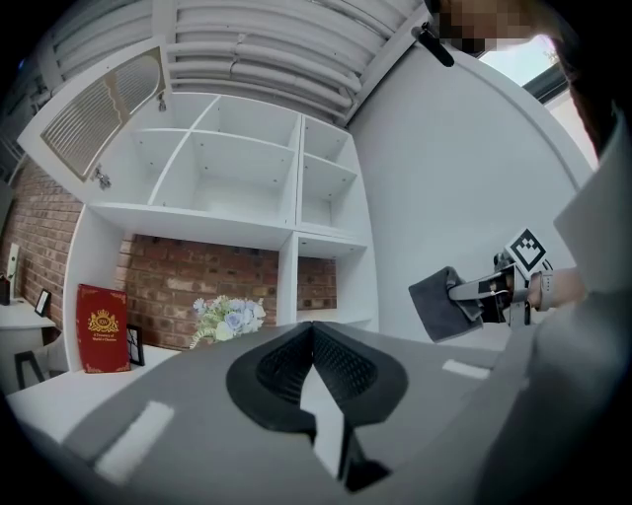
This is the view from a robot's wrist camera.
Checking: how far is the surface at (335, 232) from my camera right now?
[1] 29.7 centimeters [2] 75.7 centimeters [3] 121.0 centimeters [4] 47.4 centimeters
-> 4
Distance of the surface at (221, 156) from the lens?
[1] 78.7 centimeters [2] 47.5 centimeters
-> 2
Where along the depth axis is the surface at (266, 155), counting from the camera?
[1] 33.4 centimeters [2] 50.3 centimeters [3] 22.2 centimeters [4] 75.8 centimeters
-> 2
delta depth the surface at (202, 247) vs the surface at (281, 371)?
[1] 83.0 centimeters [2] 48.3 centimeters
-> 2
